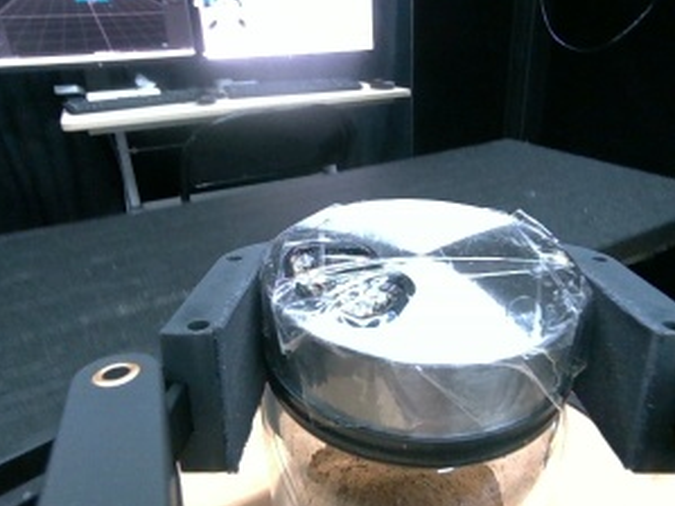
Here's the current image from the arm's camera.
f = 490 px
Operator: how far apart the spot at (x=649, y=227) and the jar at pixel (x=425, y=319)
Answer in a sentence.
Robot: The distance from the spot at (x=649, y=227) to the jar at pixel (x=425, y=319) is 258 mm.
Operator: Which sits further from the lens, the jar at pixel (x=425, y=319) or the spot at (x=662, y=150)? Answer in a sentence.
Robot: Of the two, the spot at (x=662, y=150) and the jar at pixel (x=425, y=319), the farther is the spot at (x=662, y=150).
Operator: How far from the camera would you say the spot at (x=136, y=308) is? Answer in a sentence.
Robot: From where the picture was taken, the spot at (x=136, y=308) is about 216 mm away.
